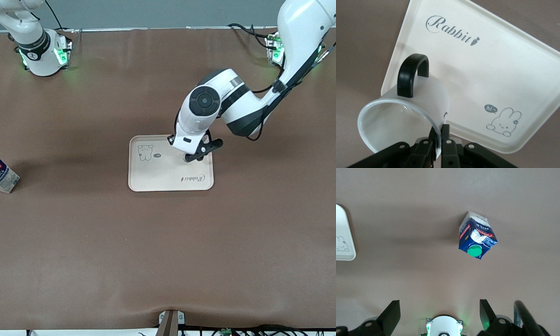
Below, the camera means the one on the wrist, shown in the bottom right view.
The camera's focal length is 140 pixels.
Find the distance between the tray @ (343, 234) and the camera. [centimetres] 51.3 cm
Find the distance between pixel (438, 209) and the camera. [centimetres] 47.7 cm
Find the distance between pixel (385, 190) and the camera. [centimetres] 45.3 cm
